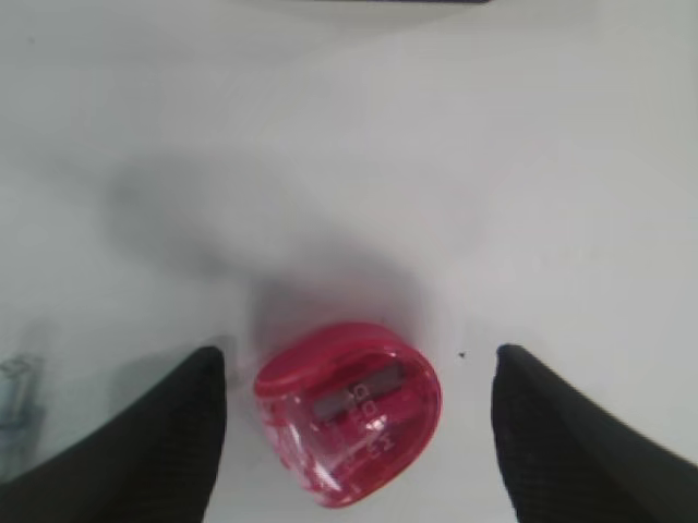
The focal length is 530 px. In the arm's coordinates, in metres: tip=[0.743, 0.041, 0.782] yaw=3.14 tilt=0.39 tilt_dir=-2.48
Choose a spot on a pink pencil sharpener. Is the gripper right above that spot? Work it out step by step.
Pink pencil sharpener: at (349, 412)
Where the gripper would land: (359, 385)
Offset right in the picture: about -0.002 m
Offset up in the picture: about -0.006 m
Picture right, in the arm's axes = (cos(yaw), sin(yaw)) = (cos(3.14), sin(3.14)) = (-1.000, 0.002)
Picture up, in the arm's axes = (-sin(yaw), cos(yaw)) = (-0.002, -1.000)
Move = offset right * picture right + offset up * picture up = -0.002 * (-1.000, 0.002) + (-0.006) * (-0.002, -1.000) = (0.002, 0.006) m
Goal = tip + move = (0.743, 0.041) + (0.002, 0.006) = (0.745, 0.047) m
Length of the move = sqrt(0.002^2 + 0.006^2) = 0.006 m
Lined up (within 0.02 m)? 0.006 < 0.02, so yes
